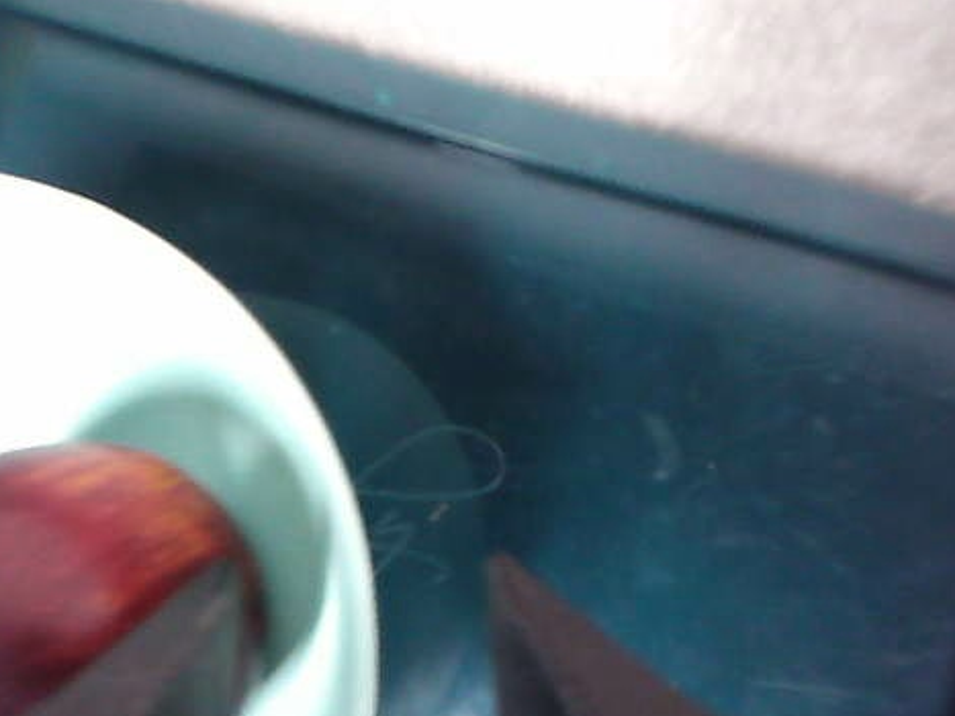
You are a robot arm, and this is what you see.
- If something struck the dark tray near [684, 375] on its left as seen in the photo, would the dark tray near [684, 375] move toward the edge or the middle of the frame?
- The edge
- Which direction, left or right, would you tug the dark tray near [684, 375] to get it nearer the middle of the image?
- Left
